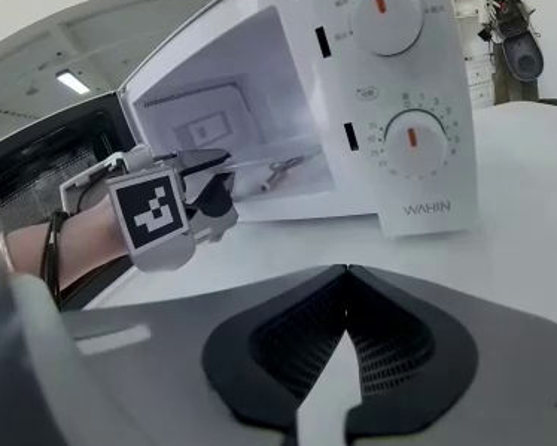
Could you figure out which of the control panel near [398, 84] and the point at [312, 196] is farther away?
Of the pair the control panel near [398, 84] and the point at [312, 196], the one farther out is the point at [312, 196].
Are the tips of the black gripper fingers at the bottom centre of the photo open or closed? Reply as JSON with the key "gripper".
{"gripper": "closed"}
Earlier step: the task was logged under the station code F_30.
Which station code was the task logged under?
The task was logged under station code F_30.
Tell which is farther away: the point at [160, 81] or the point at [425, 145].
Of the point at [160, 81] and the point at [425, 145], the camera is farther from the point at [160, 81].
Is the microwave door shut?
No, it's open.
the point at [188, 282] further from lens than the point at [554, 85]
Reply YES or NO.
NO
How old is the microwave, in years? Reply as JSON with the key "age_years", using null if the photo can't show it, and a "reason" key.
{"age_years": null, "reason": "The photo does not show how old the microwave is."}
